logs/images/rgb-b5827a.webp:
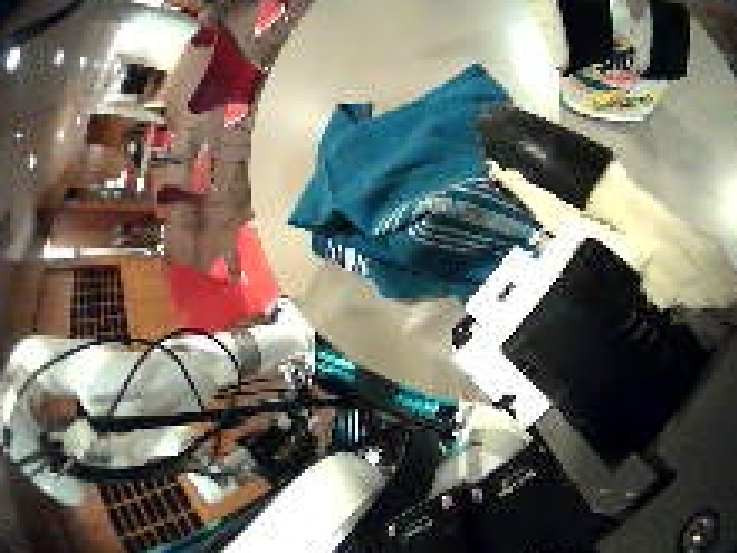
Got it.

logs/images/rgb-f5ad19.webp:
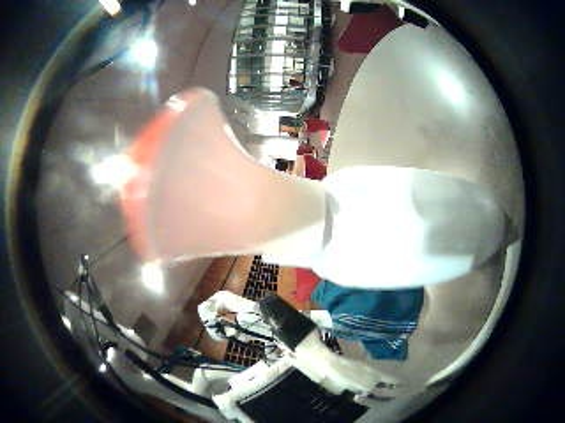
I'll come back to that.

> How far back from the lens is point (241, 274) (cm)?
roughly 345.2 cm
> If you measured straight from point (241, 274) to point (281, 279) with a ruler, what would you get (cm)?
roughly 116.3 cm
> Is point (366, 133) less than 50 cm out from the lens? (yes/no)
yes
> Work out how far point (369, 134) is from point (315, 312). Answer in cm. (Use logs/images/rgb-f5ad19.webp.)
roughly 74.7 cm
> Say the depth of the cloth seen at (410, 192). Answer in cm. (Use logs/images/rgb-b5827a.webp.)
roughly 22.8 cm
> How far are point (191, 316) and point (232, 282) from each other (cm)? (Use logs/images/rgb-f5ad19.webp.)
roughly 135.2 cm
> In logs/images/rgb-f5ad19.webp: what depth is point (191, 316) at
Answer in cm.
roughly 199.7 cm
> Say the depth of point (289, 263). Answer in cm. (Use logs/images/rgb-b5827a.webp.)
roughly 48.0 cm
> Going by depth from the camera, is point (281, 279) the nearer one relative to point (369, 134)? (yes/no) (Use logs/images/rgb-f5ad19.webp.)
no
